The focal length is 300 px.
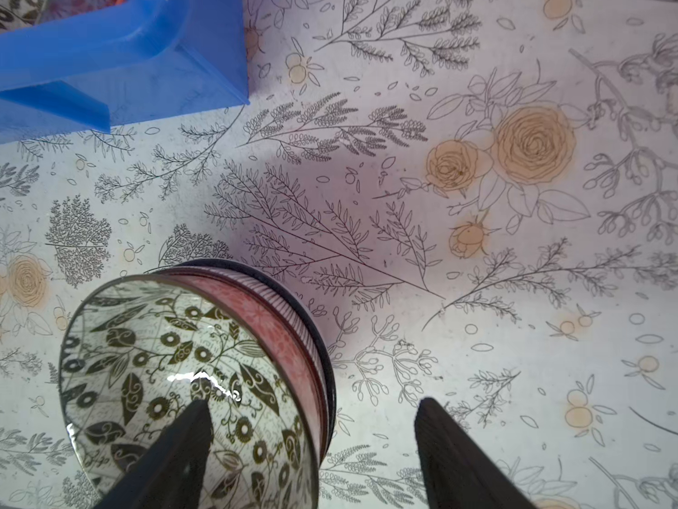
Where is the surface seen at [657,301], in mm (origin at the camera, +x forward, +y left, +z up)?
(171, -161, -22)

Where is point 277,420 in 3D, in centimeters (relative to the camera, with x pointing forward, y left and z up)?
(15.6, 3.2, -7.9)

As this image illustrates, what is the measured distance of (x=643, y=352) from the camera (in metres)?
0.17

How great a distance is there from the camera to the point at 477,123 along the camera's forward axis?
0.17 m

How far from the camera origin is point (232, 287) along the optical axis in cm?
12.0

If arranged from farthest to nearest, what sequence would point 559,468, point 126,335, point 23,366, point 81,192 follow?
point 23,366
point 81,192
point 559,468
point 126,335

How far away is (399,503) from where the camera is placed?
19.8cm

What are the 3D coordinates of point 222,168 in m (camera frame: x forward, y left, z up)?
(0.192, 0.077, 0.053)

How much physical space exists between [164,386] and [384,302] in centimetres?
13.0

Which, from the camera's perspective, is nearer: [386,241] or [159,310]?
[159,310]

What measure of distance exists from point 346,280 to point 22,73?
0.17 metres

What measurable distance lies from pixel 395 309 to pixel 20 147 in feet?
0.98

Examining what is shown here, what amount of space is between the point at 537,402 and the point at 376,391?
0.289ft

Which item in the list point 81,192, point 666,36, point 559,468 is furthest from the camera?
point 81,192

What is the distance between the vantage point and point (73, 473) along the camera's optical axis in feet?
0.76

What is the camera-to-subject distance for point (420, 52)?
0.17 m

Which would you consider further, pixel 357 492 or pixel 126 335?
pixel 357 492

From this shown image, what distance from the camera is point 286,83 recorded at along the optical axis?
182mm

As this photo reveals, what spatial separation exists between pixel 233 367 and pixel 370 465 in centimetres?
10.8

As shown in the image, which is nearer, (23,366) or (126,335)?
(126,335)

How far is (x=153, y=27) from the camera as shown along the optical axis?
0.299 feet

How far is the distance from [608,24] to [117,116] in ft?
0.91

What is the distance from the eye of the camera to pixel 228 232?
0.642 ft
